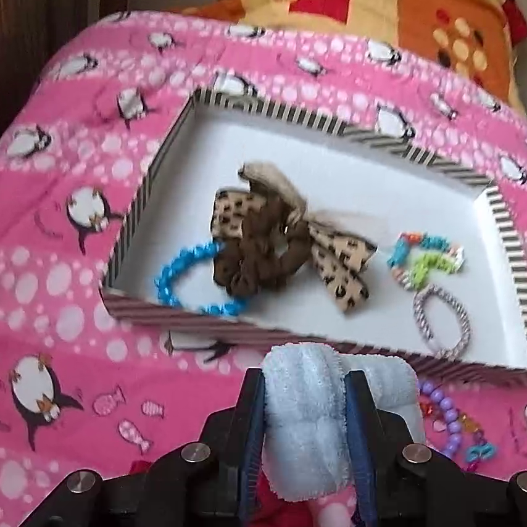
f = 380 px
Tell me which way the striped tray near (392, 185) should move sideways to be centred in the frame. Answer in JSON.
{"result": "left"}
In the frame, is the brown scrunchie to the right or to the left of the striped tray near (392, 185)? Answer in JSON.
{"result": "left"}
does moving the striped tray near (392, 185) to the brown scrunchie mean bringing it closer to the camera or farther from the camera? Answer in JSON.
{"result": "closer"}
